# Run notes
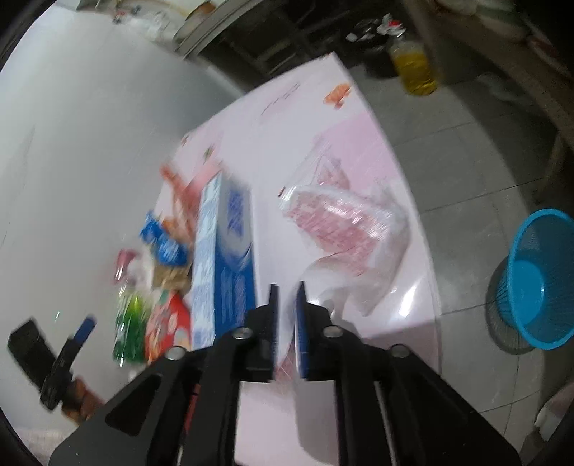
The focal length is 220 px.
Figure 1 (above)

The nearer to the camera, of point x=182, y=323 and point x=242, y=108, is point x=182, y=323.
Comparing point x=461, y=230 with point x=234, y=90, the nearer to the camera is point x=461, y=230.
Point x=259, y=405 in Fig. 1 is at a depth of 5.8 inches.
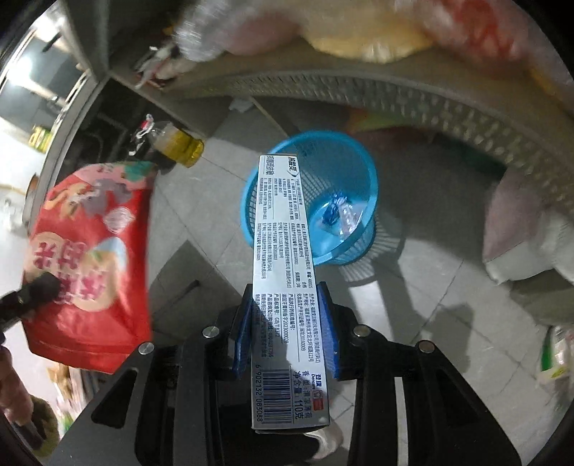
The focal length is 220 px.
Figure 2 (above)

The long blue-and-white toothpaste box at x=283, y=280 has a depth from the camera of 4.4 inches.
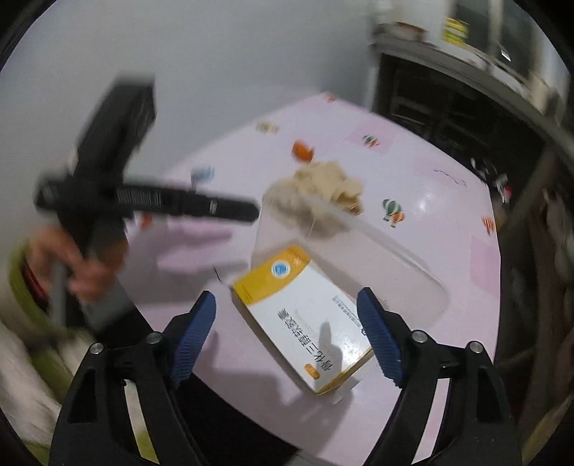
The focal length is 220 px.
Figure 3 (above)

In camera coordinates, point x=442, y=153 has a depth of 16.4 inches.
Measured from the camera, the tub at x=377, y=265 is 9.3 inches away.
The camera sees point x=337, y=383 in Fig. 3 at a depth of 5.6 inches.
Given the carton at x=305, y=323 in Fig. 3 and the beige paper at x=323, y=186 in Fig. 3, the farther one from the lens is the beige paper.
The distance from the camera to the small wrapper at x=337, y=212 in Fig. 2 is 20.4 inches.
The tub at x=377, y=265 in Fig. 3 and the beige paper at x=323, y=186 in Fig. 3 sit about 4.4 inches from each other.
